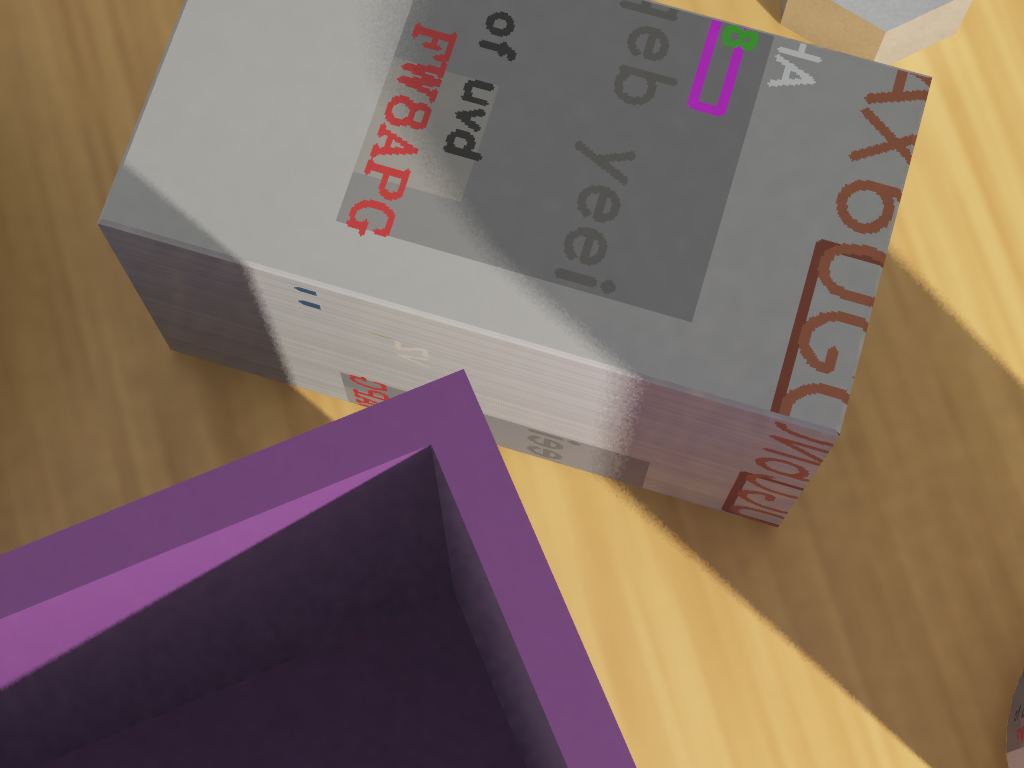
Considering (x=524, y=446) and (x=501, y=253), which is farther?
(x=524, y=446)

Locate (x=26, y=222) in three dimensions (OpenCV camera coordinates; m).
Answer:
(-0.103, -0.034, 0.391)

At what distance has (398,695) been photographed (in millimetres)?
360

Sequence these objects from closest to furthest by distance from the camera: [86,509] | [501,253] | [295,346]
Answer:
1. [501,253]
2. [295,346]
3. [86,509]

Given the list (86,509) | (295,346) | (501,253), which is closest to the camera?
(501,253)

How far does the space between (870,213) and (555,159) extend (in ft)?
0.179

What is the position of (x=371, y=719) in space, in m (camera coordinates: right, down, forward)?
(-0.027, 0.065, 0.359)

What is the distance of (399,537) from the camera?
299 mm

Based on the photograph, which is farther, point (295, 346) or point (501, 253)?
point (295, 346)

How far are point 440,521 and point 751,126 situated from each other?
0.087m

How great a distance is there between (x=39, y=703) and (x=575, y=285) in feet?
0.370

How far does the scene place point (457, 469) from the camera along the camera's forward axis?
252 mm

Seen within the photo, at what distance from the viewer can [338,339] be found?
0.337 metres

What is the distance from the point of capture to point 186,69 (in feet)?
1.053

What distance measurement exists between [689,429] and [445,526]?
5.1 centimetres

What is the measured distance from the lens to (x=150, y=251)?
1.050 ft

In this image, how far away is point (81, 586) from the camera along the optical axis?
0.813 ft

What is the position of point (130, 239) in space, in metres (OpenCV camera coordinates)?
(-0.066, -0.025, 0.317)

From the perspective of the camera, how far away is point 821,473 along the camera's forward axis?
376 mm

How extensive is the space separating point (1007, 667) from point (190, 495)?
186 millimetres

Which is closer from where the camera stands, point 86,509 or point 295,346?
point 295,346

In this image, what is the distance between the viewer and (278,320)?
0.337 m

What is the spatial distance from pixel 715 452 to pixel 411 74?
8.7 cm
